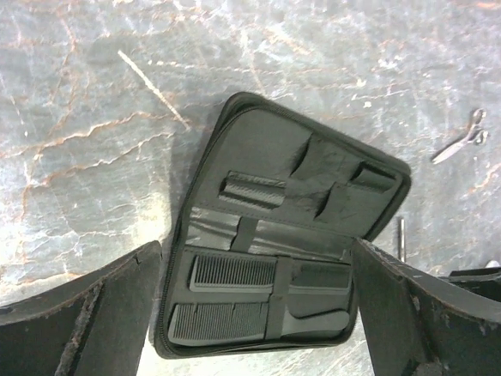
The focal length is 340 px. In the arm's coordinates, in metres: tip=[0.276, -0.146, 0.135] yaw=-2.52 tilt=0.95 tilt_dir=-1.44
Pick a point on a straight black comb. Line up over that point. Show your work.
Straight black comb: at (238, 273)
Where the gripper would land: (165, 221)
Error right in the image ≈ 0.059 m
Error up in the image ≈ -0.047 m
Image right, in the arm's axes = (cos(yaw), sin(yaw)) = (cos(-2.52), sin(-2.52)) = (-0.813, -0.582)
Image up, in the arm's axes = (-sin(yaw), cos(yaw)) = (0.582, -0.813)
Move = error right × image right + error up × image up = 0.059 × (-0.813, -0.582) + (-0.047) × (0.582, -0.813) = (-0.075, 0.004) m
Goal = tip + move = (0.276, -0.146) + (-0.075, 0.004) = (0.201, -0.142) m
Distance to move = √((-0.075)² + 0.004²) = 0.075 m
Already lined up (within 0.02 m)? 0.075 ≥ 0.02, so no
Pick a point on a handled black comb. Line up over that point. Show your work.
Handled black comb: at (229, 322)
Where the gripper would land: (165, 221)
Error right in the image ≈ 0.049 m
Error up in the image ≈ -0.088 m
Image right, in the arm's axes = (cos(yaw), sin(yaw)) = (cos(-2.52), sin(-2.52)) = (-0.813, -0.582)
Image up, in the arm's axes = (-sin(yaw), cos(yaw)) = (0.582, -0.813)
Move = error right × image right + error up × image up = 0.049 × (-0.813, -0.582) + (-0.088) × (0.582, -0.813) = (-0.091, 0.043) m
Goal = tip + move = (0.276, -0.146) + (-0.091, 0.043) = (0.185, -0.103) m
Distance to move = √((-0.091)² + 0.043²) = 0.101 m
Already lined up (within 0.02 m)? 0.101 ≥ 0.02, so no
